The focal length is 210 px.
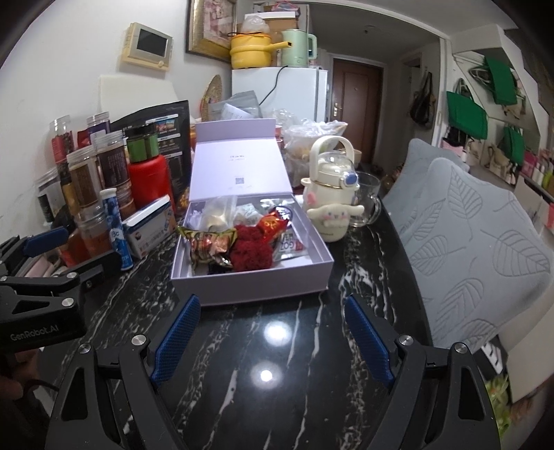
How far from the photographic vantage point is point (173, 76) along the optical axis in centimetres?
59.4

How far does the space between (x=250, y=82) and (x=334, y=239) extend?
99.3 cm

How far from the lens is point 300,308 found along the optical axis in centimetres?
28.8

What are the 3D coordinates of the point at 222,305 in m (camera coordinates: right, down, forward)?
(-0.072, 0.099, 0.288)

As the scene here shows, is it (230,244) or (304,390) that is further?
(230,244)

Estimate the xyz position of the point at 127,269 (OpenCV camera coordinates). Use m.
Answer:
(-0.274, 0.062, 0.332)

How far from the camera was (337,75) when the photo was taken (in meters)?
2.828

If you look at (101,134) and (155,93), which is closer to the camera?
(101,134)

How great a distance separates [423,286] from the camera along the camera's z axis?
1.236 feet

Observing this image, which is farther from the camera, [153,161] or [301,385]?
[153,161]

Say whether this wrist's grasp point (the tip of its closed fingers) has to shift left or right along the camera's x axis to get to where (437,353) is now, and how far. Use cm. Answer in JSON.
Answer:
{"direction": "right", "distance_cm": 6.9}

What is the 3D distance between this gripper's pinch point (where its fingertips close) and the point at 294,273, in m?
0.155

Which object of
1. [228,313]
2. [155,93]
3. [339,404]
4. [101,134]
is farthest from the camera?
[155,93]

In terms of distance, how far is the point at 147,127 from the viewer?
33.8 centimetres

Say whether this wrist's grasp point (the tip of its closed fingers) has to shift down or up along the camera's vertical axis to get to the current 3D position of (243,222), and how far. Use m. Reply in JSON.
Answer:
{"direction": "up", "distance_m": 0.063}

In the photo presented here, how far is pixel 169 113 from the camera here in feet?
1.399

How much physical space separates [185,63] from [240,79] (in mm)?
362

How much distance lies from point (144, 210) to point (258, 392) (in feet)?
1.156

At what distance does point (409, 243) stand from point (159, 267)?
0.580 m

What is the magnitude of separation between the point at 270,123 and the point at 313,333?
1.723 ft

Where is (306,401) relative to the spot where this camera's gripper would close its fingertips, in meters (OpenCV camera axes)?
(0.036, 0.144, 0.051)

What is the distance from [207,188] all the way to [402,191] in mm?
815

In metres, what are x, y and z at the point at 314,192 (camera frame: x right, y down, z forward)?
(0.073, -0.075, 0.358)

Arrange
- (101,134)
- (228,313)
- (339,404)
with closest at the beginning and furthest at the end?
(339,404), (228,313), (101,134)

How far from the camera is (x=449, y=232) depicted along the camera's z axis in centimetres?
35.6

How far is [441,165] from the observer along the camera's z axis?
15.61 inches

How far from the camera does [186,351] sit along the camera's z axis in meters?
0.224
